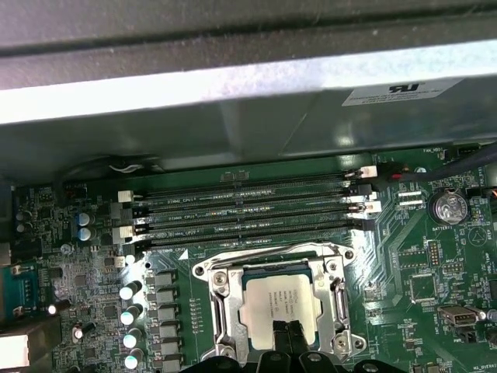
Operator: In this picture, how far from the camera is the cpu? Answer in cm. A rough figure will do.
Robot: It's about 18 centimetres away.
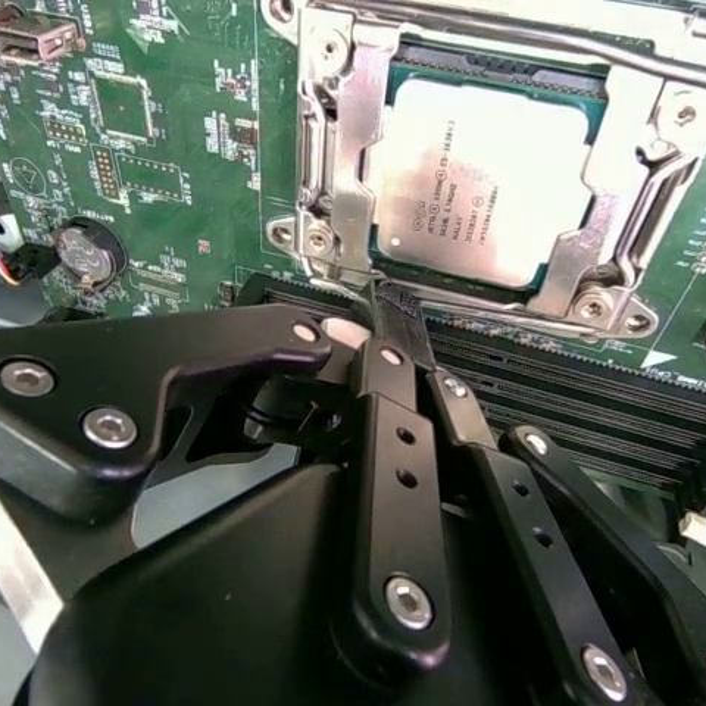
Operator: In this picture, how far from the camera is the cpu? Answer in cm. A rough figure will do.
Robot: It's about 12 centimetres away.
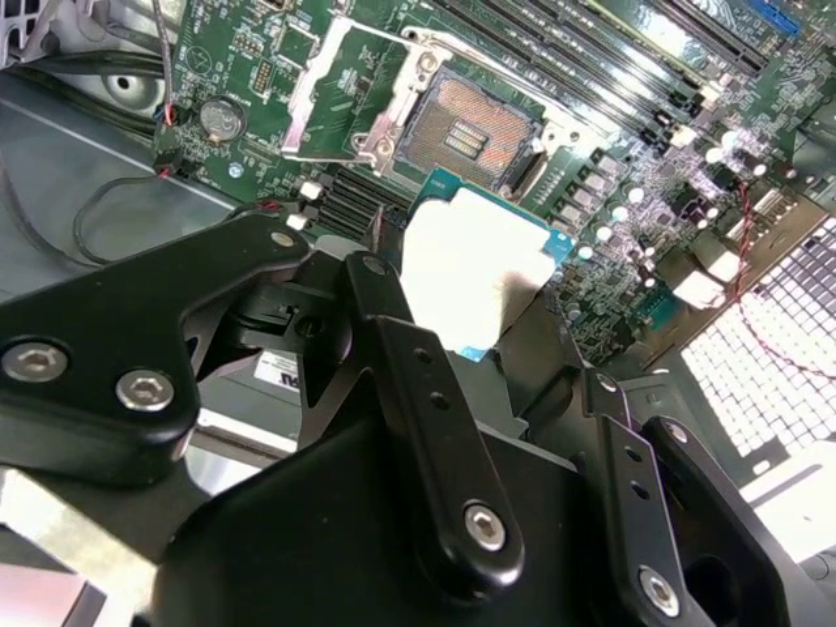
Operator: In this picture, how far from the camera is the cpu cover? Answer in cm. A rough figure will do.
Robot: It's about 20 centimetres away.
